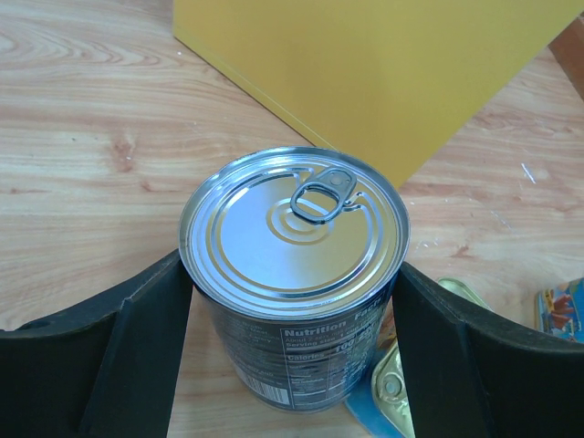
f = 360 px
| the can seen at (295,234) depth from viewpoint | 0.128 m |
